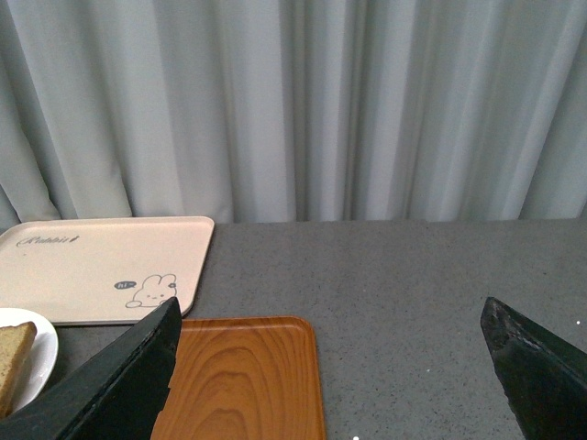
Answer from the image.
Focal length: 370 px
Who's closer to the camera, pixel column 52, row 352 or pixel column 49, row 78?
pixel column 52, row 352
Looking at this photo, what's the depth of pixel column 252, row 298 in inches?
20.8
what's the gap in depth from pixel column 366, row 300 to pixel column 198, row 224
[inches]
7.1
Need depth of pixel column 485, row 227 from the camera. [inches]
27.2
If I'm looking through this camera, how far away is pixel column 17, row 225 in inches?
27.0
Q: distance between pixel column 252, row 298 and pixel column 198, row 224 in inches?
9.3
